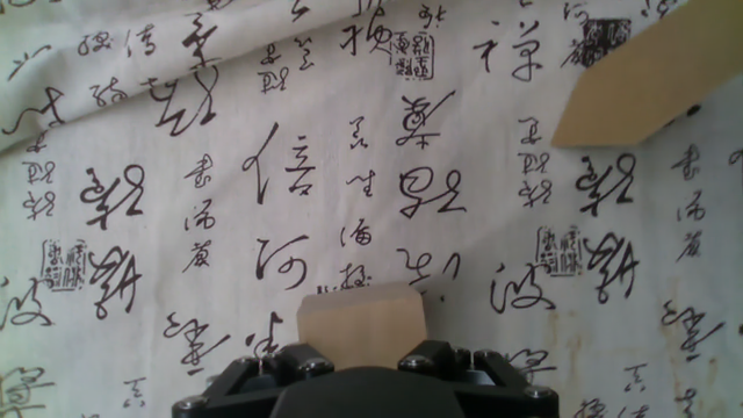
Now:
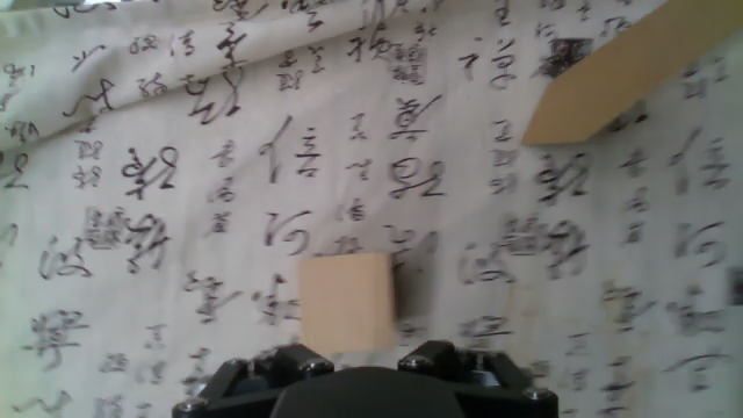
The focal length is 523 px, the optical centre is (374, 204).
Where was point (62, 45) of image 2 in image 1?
out of view
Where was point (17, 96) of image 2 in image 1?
out of view
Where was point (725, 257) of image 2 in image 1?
out of view
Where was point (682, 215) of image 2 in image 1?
out of view
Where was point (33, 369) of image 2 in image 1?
out of view
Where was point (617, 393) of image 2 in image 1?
out of view
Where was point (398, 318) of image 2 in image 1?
hidden
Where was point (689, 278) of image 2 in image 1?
out of view
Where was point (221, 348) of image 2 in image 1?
out of view
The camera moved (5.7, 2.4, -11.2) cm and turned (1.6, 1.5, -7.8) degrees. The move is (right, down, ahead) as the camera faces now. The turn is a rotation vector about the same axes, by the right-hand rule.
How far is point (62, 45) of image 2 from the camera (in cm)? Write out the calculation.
In image 1: out of view, so can't triangulate
Estimated depth: about 41.3 cm
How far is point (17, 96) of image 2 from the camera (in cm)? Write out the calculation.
In image 1: out of view, so can't triangulate
Estimated depth: about 41.9 cm
